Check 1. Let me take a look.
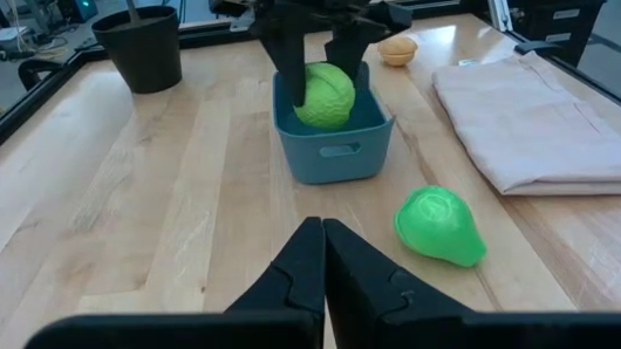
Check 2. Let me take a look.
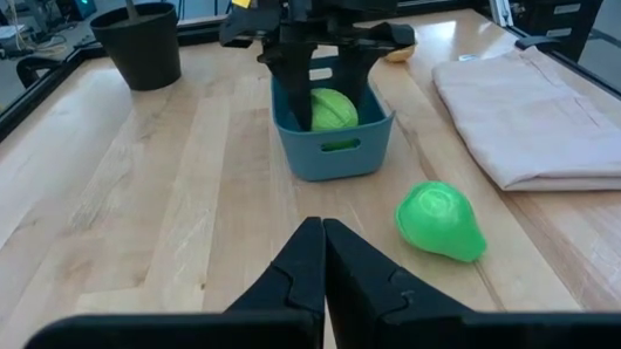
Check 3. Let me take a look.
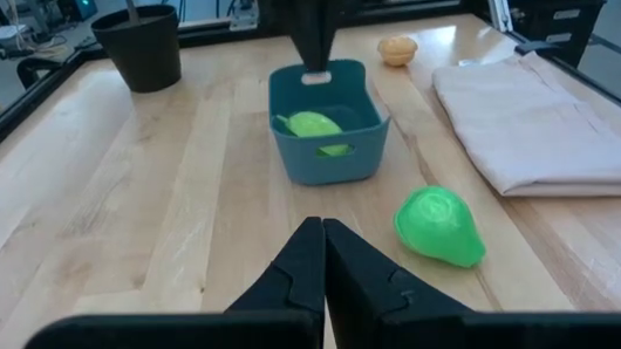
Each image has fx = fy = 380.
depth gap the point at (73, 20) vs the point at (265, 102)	3.75 m
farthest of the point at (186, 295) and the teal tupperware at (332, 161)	The teal tupperware at (332, 161)
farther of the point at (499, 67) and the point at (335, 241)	The point at (499, 67)
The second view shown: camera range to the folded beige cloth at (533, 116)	0.38 m
